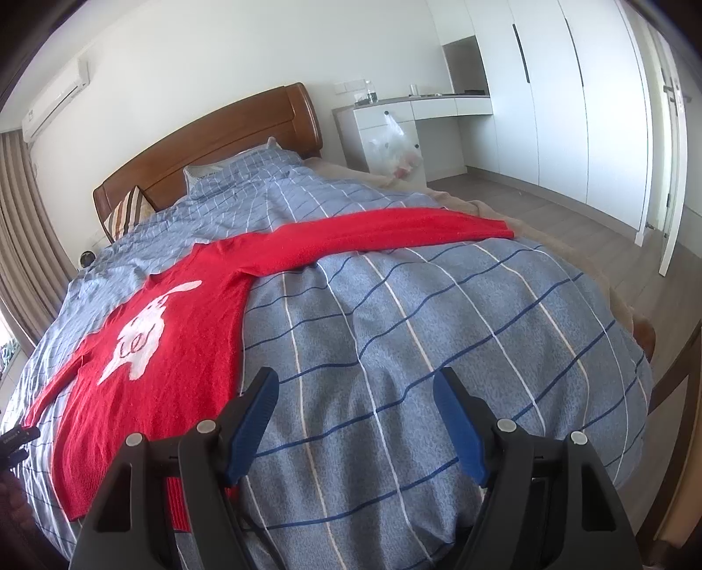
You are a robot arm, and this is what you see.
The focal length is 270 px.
Prompt: What distance is the spot at pixel (415, 468) from the camera at? Roughly is fine.
Response: 13 cm.

Prompt: Quick one: depth of the spot at pixel (356, 266)? Roughly is fine.
Response: 26 cm.

Prompt: What's the z-distance of the spot at pixel (396, 524) from the camera? Roughly is fine.
Response: 11 cm.

Prompt: Give me the range from the camera to the spot at pixel (368, 297). Roughly is fine.
Response: 24 cm.

Prompt: Which is nearer in depth, the spot at pixel (191, 107) or the spot at pixel (500, 242)?
Response: The spot at pixel (500, 242).

Prompt: What is the Euclidean distance between the spot at pixel (500, 242) and the spot at pixel (415, 468)? Roughly is fine.
Response: 21 cm.

Prompt: How far back from the lens is the spot at pixel (304, 97)? Roughly is fine.
Response: 146 cm.

